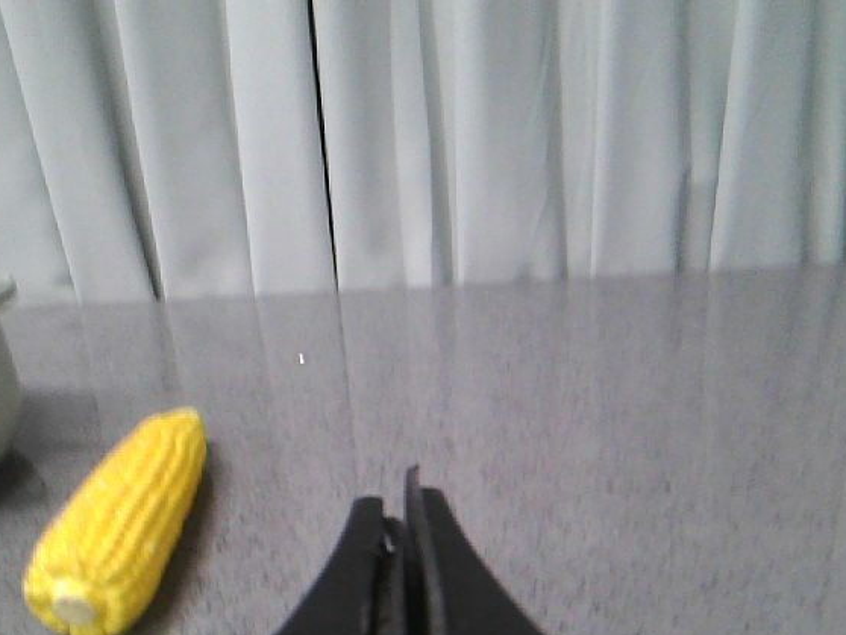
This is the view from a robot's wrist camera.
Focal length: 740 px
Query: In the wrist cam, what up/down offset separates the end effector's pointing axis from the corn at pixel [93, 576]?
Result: down: 11.8 centimeters
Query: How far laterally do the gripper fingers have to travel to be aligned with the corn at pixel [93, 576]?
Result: left: 12.0 centimeters
